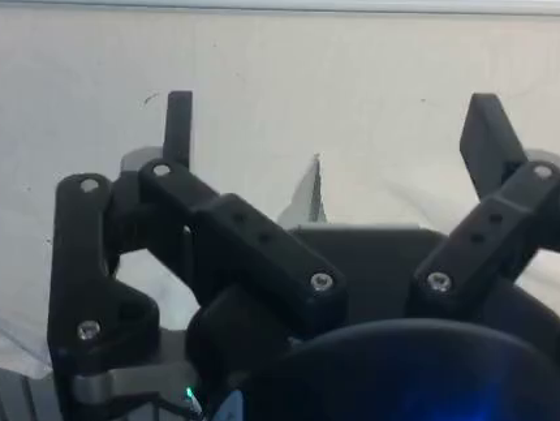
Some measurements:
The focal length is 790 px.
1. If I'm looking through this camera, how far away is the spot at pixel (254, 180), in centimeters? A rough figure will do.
I'd say 72 cm.
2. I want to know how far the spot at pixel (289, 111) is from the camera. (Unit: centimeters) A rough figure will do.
Looks like 66 cm.
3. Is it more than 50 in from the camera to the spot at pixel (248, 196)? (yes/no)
No.
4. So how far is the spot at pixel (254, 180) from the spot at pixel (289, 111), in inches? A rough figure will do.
They're about 3 in apart.
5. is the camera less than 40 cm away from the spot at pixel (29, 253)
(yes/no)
No.
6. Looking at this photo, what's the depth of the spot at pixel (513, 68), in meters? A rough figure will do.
About 0.63 m.
